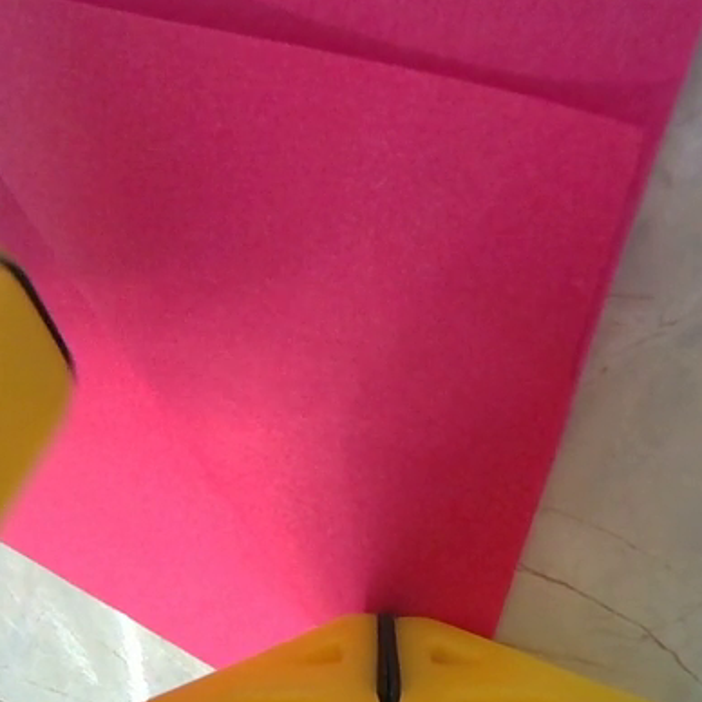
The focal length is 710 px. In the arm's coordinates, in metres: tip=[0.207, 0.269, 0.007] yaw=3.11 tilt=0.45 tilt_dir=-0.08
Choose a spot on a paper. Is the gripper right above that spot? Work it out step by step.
Paper: at (312, 192)
Where the gripper would land: (392, 649)
Gap right in the image ≈ -0.007 m
Gap up in the image ≈ 0.059 m
Image right, in the arm's axes = (cos(yaw), sin(yaw)) = (cos(3.11), sin(3.11)) = (-1.000, 0.032)
Image up, in the arm's axes = (-sin(yaw), cos(yaw)) = (-0.032, -1.000)
Move = gap right * image right + gap up * image up = -0.007 * (-1.000, 0.032) + 0.059 * (-0.032, -1.000) = (0.005, -0.059) m
New position = tip + move = (0.207, 0.269) + (0.005, -0.059) = (0.212, 0.210) m
Length of the move = sqrt(0.005^2 + (-0.059)^2) = 0.059 m
Lined up (within 0.02 m)? 0.059 >= 0.02, so no
